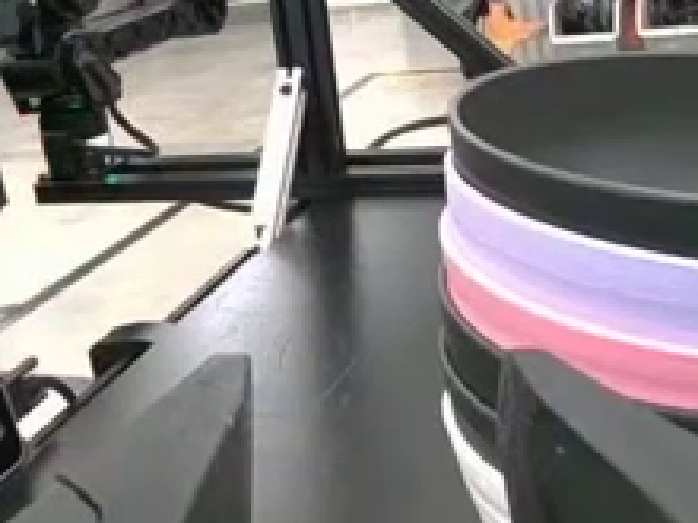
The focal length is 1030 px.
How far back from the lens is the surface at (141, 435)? Around 8.2cm.
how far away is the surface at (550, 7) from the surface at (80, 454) Close to 235.4cm.
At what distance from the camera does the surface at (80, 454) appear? 47.6cm.
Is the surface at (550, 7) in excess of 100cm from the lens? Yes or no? Yes.
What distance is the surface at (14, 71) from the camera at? Somewhere near 87.2cm.
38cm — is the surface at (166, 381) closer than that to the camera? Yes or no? No.
